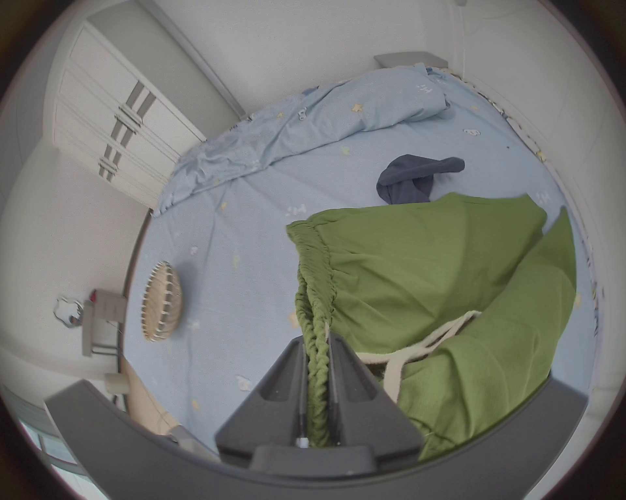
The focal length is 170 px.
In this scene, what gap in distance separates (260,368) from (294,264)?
9.00 inches

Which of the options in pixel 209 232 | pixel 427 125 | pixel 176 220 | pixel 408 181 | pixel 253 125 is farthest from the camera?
pixel 176 220

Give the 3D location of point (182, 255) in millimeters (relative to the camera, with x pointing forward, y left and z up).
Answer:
(539, 489, -19)

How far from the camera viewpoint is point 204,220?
55.0 cm

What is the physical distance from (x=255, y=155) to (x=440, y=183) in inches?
21.53

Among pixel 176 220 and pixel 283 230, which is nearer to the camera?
pixel 283 230

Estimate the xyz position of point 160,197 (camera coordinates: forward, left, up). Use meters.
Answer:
(0.881, 1.033, 0.364)

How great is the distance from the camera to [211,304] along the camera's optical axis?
39.8 cm

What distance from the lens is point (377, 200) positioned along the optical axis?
0.33 metres

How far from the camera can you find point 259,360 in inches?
11.72

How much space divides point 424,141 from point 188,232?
83.9cm

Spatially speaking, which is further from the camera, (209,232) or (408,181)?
(209,232)

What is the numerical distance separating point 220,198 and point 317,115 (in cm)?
43.9

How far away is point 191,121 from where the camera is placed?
0.79 metres

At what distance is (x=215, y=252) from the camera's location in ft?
1.51

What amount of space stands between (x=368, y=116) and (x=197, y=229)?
2.220ft

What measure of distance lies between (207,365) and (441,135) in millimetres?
856

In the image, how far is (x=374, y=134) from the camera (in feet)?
1.31

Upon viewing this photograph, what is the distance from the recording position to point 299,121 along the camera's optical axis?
0.46 metres

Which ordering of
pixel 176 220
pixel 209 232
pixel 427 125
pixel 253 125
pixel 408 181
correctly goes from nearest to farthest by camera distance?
pixel 408 181 < pixel 427 125 < pixel 209 232 < pixel 253 125 < pixel 176 220

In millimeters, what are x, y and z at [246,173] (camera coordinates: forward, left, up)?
(541, 230, 271)

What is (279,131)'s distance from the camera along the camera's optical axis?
484 mm

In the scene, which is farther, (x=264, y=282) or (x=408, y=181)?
(x=264, y=282)
